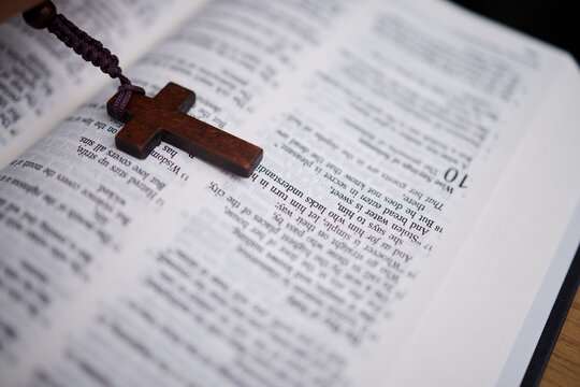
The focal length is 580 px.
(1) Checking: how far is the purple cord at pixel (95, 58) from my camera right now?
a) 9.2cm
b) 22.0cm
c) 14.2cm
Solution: c
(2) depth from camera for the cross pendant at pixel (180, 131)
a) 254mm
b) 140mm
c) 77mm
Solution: b
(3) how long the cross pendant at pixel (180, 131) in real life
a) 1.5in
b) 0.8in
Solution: a
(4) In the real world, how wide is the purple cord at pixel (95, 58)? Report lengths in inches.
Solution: 0.2in
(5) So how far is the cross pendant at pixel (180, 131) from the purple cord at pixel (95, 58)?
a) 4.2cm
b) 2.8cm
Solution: b
